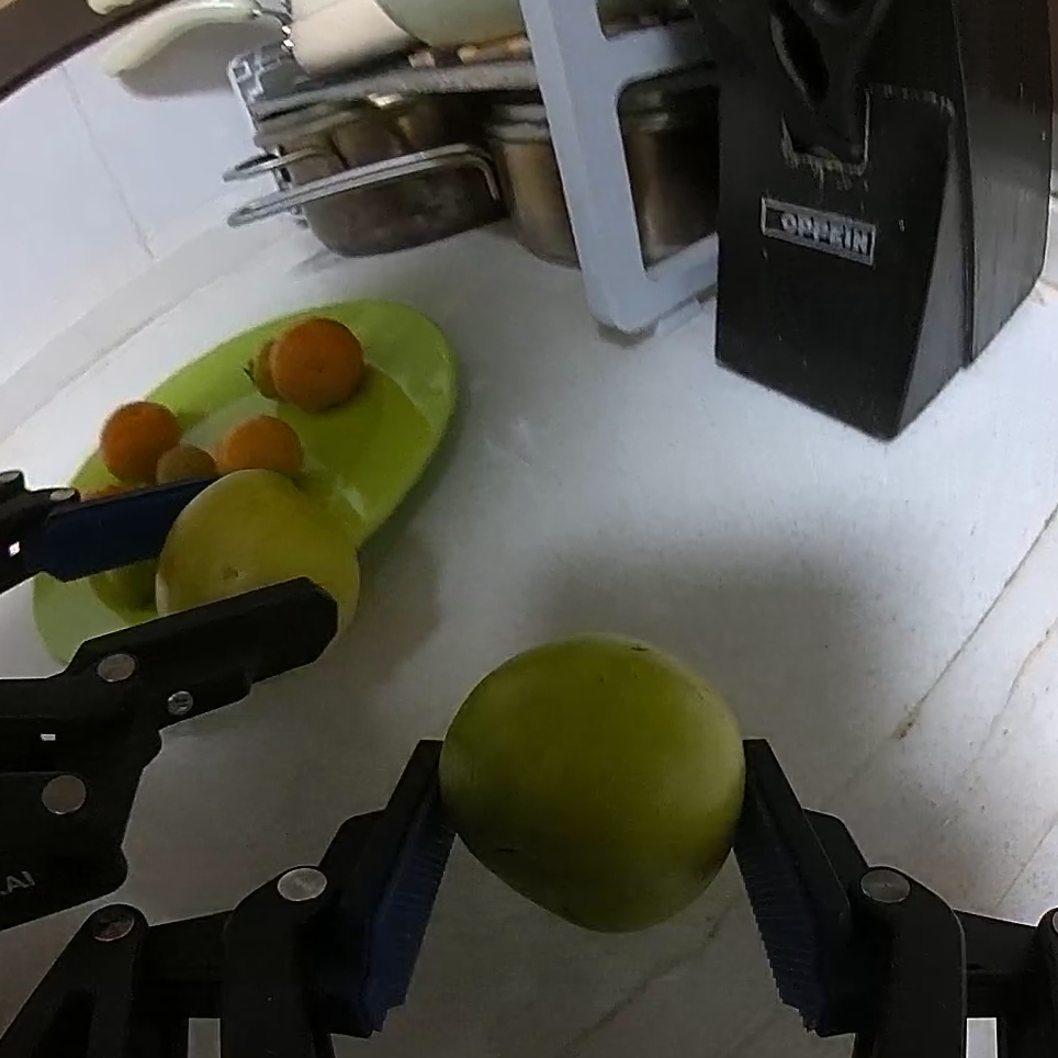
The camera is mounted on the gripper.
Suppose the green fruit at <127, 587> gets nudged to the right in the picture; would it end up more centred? Yes
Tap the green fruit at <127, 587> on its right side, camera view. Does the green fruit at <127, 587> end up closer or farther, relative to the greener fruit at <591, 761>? Farther
